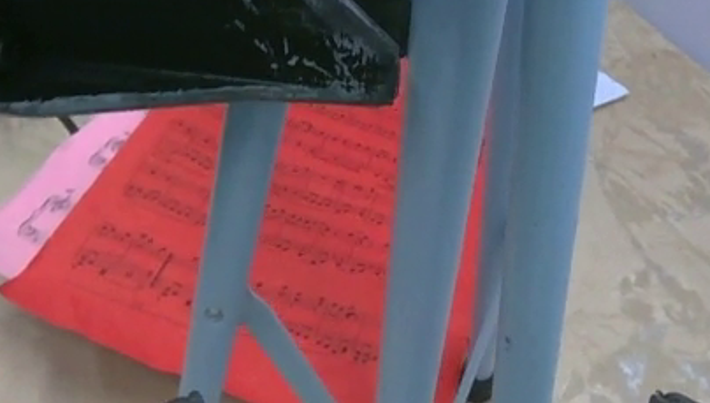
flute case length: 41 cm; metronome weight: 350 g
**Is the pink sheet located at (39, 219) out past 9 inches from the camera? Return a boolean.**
true

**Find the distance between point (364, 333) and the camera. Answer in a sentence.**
The range from the camera to point (364, 333) is 14.8 inches.

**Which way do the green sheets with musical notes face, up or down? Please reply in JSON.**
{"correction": "The large sheet with musical notes is red, not green", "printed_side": "up"}

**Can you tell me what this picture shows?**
Blue-grey legs and part of a black object stand in front of printed music lying on a mottled tan surface.

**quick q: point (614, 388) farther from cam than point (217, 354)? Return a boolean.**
true

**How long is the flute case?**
The flute case is 41 cm long.

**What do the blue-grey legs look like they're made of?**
They look like painted metal.

